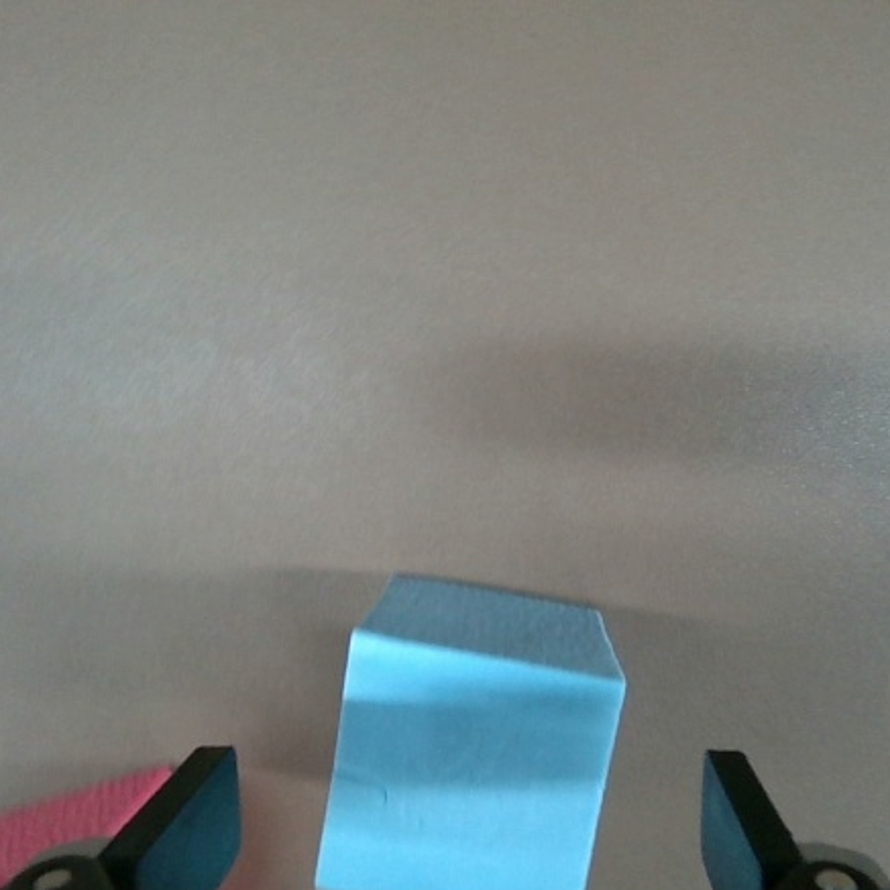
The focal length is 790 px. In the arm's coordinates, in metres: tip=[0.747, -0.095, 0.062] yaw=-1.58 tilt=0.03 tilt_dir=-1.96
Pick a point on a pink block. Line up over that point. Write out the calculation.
Pink block: pixel (9, 840)
Spot straight below the gripper: (471, 779)
Gap right in the image ≈ -0.131 m
Gap up in the image ≈ -0.036 m
Image right, in the arm's axes = (cos(yaw), sin(yaw)) = (cos(-1.58), sin(-1.58)) = (-0.009, -1.000)
Image up, in the arm's axes = (-sin(yaw), cos(yaw)) = (1.000, -0.009)
Move = gap right * image right + gap up * image up = -0.131 * (-0.009, -1.000) + (-0.036) * (1.000, -0.009) = (-0.035, 0.131) m
New position = tip + move = (0.747, -0.095) + (-0.035, 0.131) = (0.712, 0.036) m
Length of the move = sqrt((-0.035)^2 + 0.131^2) = 0.136 m
Lined up to begin with (within 0.02 m)? 0.136 >= 0.02, so no
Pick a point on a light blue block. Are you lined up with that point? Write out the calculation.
Light blue block: pixel (483, 693)
Spot straight below the gripper: (471, 779)
Gap right in the image ≈ 0.003 m
Gap up in the image ≈ 0.020 m
Image right, in the arm's axes = (cos(yaw), sin(yaw)) = (cos(-1.58), sin(-1.58)) = (-0.009, -1.000)
Image up, in the arm's axes = (-sin(yaw), cos(yaw)) = (1.000, -0.009)
Move = gap right * image right + gap up * image up = 0.003 * (-0.009, -1.000) + 0.020 * (1.000, -0.009) = (0.020, -0.003) m
New position = tip + move = (0.747, -0.095) + (0.020, -0.003) = (0.767, -0.098) m
Length of the move = sqrt(0.020^2 + (-0.003)^2) = 0.02022 m
Lined up (within 0.02 m)? 0.02022 >= 0.02, so no
